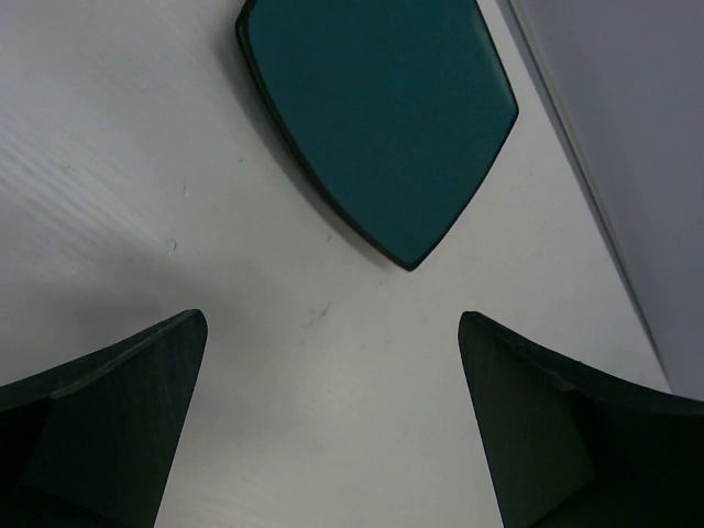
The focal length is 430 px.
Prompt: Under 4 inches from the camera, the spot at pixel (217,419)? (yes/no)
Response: No

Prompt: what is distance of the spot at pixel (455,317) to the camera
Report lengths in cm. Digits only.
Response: 34.5

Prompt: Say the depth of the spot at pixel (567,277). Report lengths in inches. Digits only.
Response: 18.4

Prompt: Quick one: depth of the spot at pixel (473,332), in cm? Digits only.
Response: 13.3

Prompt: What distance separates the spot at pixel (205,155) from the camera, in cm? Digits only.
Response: 20.5

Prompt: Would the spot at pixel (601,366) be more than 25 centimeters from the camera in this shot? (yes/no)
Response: Yes

